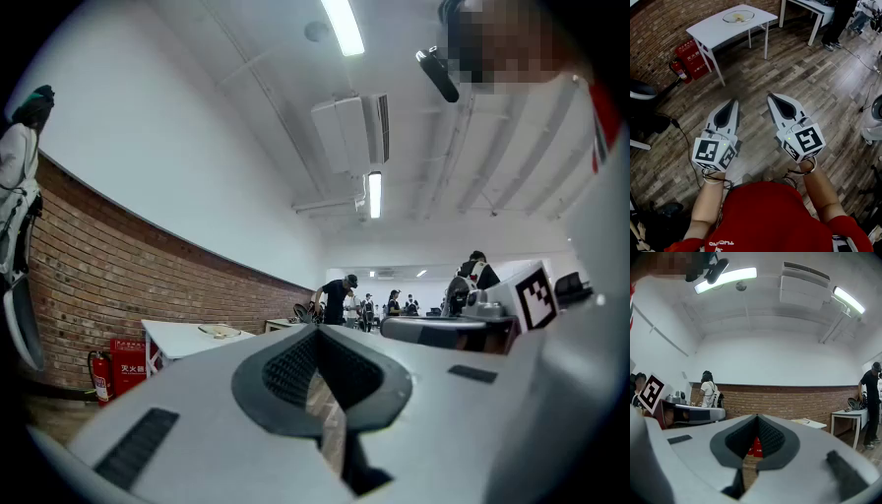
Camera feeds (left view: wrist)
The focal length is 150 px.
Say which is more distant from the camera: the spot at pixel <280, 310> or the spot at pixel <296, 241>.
The spot at pixel <296, 241>.
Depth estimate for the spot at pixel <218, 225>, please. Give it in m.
1.3 meters.
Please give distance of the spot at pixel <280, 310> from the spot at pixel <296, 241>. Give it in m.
1.3 meters.
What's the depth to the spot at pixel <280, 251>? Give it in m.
2.4 meters.
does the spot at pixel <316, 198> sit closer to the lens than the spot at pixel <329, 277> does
Yes.
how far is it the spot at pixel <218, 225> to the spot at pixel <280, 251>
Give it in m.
1.1 meters.
